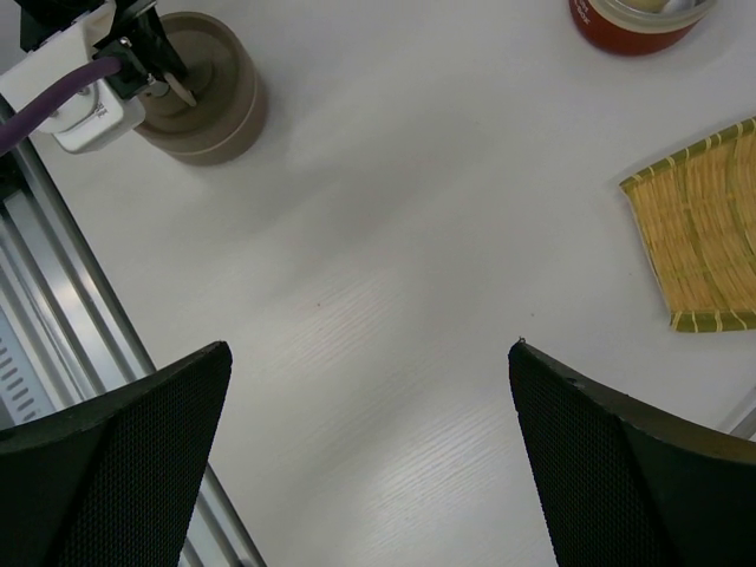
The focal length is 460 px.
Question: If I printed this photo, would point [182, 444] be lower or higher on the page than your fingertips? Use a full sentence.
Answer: In the photo, point [182, 444] appears lower than the fingertips.

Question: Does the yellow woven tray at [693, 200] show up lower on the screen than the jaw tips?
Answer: No.

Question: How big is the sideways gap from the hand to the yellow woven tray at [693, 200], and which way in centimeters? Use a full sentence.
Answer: To line the gripper up with the yellow woven tray, it needs to move 26.0 cm right.

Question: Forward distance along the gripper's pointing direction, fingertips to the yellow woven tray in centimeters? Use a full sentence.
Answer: For the fingertips to be even with the yellow woven tray, the arm must advance 21.1 cm.

